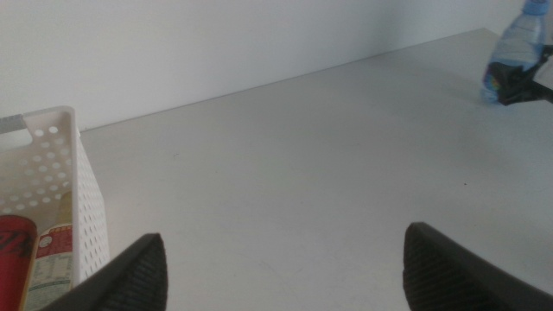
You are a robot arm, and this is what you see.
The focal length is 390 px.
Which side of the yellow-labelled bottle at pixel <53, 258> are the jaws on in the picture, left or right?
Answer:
Right.
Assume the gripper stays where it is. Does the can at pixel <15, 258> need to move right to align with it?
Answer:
Yep.
